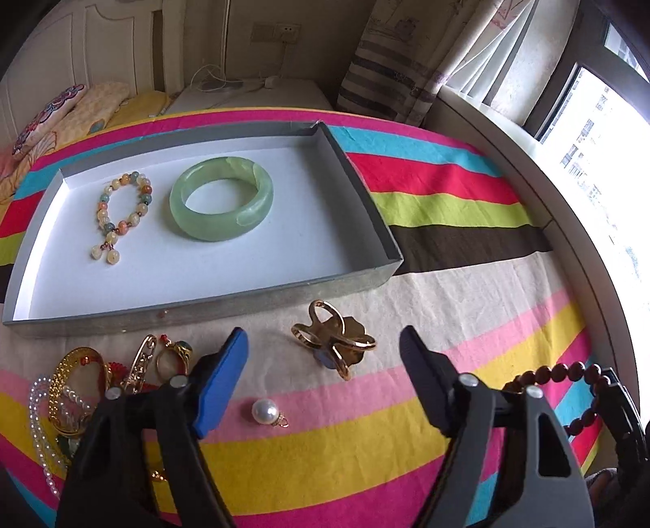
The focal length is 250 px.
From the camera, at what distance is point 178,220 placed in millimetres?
147

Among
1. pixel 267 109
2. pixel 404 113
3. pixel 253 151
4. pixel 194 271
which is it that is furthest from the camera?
pixel 404 113

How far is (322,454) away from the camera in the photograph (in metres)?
0.105

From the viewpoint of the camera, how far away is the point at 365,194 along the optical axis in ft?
0.562

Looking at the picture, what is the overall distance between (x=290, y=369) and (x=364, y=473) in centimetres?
7.5

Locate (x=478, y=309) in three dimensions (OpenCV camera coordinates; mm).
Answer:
(127, 35, 176)

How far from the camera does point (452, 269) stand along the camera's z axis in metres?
0.192

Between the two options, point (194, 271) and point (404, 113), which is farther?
point (404, 113)

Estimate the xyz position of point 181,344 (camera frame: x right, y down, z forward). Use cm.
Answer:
(-7.6, 4.1, 11.4)

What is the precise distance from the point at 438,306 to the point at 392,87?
70.4cm

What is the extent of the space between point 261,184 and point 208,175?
53 mm

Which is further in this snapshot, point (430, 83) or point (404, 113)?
point (404, 113)

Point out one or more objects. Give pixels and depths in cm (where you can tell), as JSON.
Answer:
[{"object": "window ledge", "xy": [507, 162]}, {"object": "green jade bangle", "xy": [221, 199]}, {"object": "grey tray", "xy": [365, 195], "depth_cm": 17.1}, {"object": "gold clip", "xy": [334, 341], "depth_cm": 10.6}, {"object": "multicoloured bead bracelet", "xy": [121, 211]}, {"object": "red bead bracelet", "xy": [569, 372]}]

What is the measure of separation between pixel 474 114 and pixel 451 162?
0.738 feet

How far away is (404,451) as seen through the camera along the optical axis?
0.111 meters

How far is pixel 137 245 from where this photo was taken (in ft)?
0.469

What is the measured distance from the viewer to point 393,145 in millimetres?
290

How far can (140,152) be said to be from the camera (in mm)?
174
